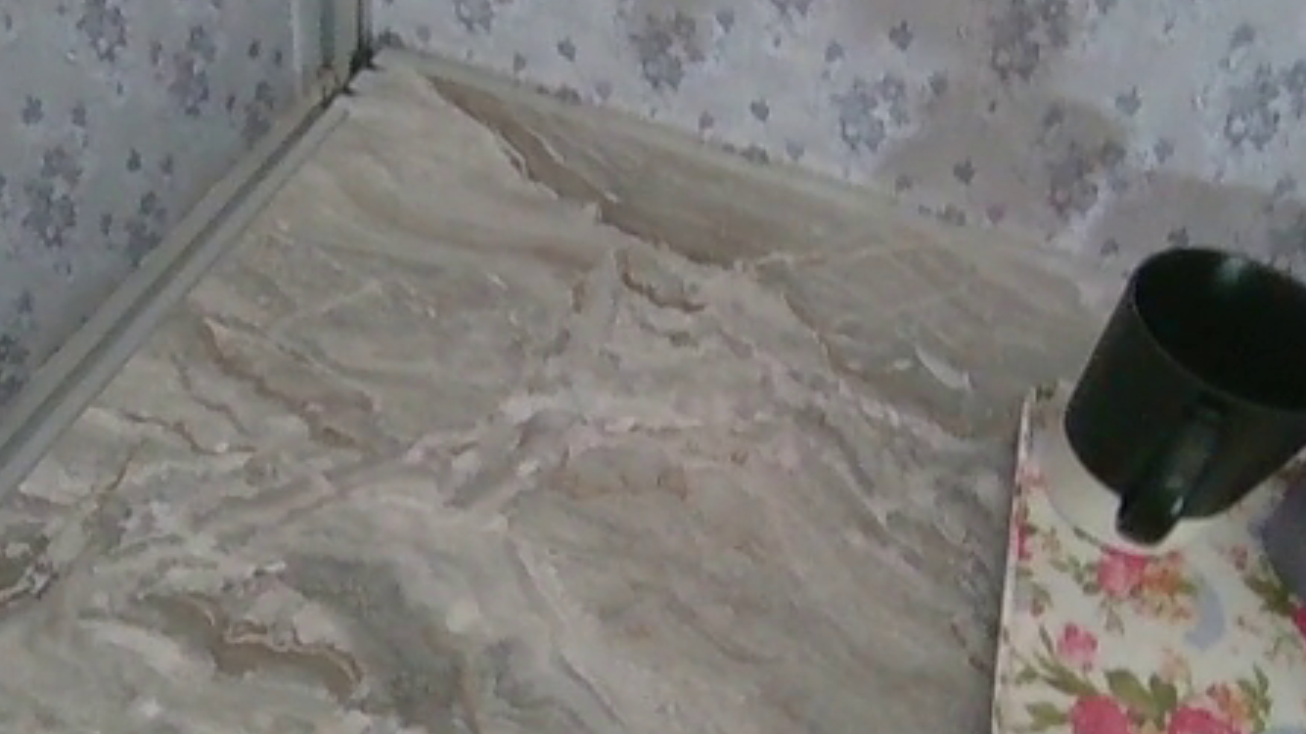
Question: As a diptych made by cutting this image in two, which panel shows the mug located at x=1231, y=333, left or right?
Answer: right

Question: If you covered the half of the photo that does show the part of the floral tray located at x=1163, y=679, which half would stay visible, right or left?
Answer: left

